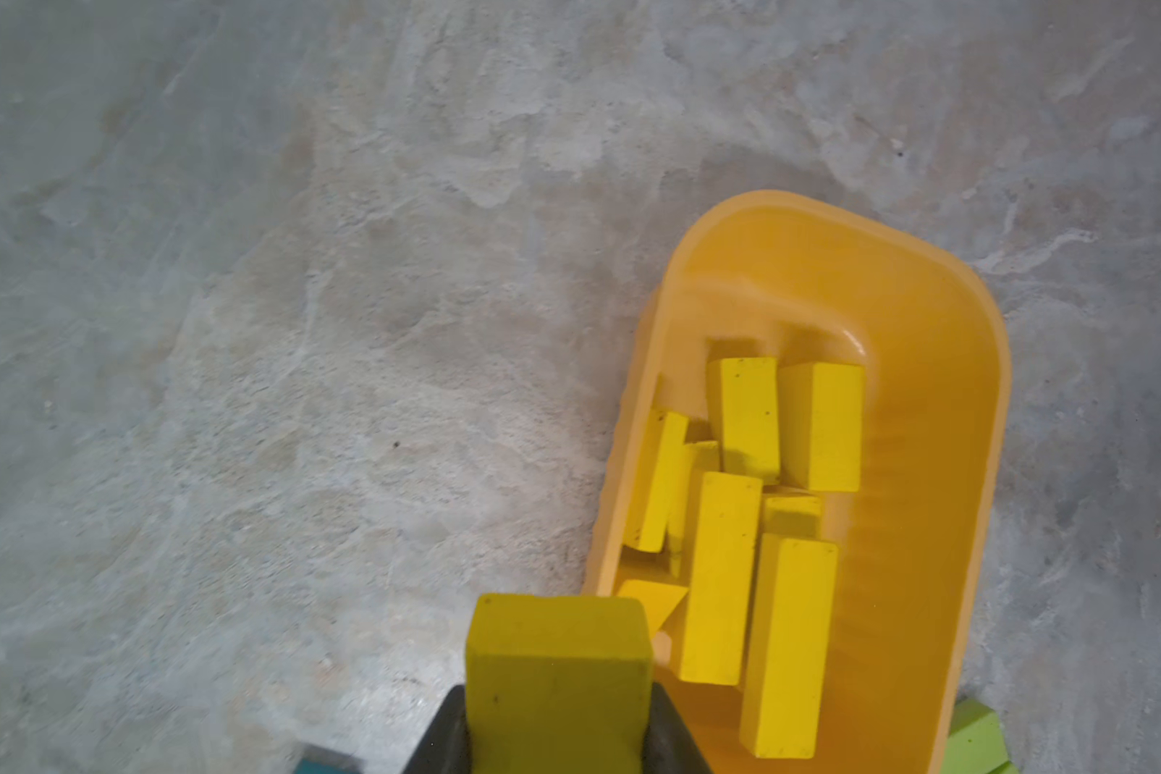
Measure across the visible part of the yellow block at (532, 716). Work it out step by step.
Real size ≈ 2.8 cm
Edges: (466, 716), (648, 716)
Size in the image = 648 - 466 = 182 px
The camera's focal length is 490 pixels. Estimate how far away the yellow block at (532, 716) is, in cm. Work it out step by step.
Distance from the camera = focal length · real size / size in the image = 490 · 2.8 / 182 = 7.5 cm
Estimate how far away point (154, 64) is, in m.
0.210
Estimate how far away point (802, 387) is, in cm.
23.6
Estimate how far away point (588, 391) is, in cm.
24.1
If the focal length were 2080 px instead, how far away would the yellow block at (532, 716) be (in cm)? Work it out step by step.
Distance from the camera = focal length · real size / size in the image = 2080 · 2.8 / 182 = 32.0 cm
